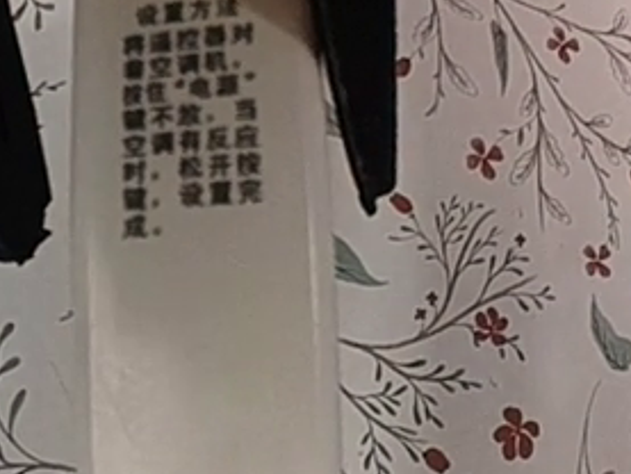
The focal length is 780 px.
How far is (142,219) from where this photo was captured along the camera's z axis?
79 mm

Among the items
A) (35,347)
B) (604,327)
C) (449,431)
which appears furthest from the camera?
(604,327)

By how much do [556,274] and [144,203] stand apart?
20.7 cm

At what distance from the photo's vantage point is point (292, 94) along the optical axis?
0.266 ft

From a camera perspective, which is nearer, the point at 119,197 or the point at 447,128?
the point at 119,197

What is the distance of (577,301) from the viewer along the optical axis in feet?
0.849

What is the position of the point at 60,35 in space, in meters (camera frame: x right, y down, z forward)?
(-0.084, -0.068, 0.244)

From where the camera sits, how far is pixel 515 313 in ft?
0.830

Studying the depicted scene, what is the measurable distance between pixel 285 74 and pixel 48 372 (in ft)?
0.545

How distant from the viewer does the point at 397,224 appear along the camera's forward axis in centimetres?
25.1

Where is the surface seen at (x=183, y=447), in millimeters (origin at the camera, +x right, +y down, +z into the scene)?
(-13, 21, 75)

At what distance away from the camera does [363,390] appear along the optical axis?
0.775 feet

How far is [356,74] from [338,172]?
16.7 cm

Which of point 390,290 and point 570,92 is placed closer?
point 390,290

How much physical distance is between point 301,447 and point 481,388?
0.591 ft

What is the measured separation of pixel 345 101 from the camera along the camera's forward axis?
8.7 centimetres

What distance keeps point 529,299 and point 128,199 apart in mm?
200

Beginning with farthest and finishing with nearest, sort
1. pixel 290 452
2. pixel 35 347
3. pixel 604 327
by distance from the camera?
pixel 604 327 > pixel 35 347 > pixel 290 452

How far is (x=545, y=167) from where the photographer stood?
269 millimetres

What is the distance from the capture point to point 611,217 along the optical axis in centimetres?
27.0

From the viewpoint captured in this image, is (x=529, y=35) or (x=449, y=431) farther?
(x=529, y=35)

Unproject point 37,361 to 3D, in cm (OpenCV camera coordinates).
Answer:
(-8.2, 3.7, 21.8)

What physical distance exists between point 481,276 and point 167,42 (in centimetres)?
18.8
